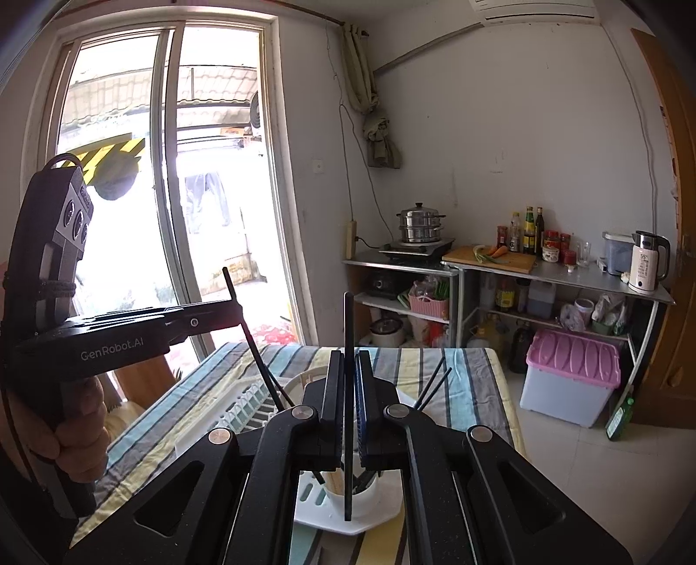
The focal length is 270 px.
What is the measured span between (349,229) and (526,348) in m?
1.296

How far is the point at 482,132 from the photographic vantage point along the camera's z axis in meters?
1.237

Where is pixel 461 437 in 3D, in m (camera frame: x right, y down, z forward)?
(0.035, 0.045, 0.068)

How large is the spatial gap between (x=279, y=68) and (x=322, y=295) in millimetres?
1438

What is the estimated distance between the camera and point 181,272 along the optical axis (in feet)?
3.693

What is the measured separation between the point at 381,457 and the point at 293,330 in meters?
1.781

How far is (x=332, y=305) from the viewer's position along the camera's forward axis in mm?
1701

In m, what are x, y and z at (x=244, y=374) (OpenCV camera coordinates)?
(-0.246, 0.202, 0.598)

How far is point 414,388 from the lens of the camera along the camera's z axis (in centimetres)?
49.1

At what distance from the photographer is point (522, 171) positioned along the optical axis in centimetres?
115.4

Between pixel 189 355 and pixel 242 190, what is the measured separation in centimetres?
239.1

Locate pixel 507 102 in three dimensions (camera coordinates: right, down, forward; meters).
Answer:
(0.937, -1.096, 1.041)

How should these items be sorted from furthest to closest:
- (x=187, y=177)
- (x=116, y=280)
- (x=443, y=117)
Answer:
1. (x=187, y=177)
2. (x=443, y=117)
3. (x=116, y=280)

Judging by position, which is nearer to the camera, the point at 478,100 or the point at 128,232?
the point at 128,232

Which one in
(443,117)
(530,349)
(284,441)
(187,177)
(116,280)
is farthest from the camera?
(187,177)

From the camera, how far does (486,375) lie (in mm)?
483

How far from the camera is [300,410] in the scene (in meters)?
0.078

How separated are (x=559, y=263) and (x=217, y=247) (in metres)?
3.125

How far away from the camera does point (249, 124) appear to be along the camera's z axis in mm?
2699

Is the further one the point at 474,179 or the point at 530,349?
the point at 474,179

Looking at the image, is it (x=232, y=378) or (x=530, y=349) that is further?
(x=530, y=349)

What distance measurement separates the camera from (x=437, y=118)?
1.387 meters

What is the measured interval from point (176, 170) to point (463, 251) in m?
1.509
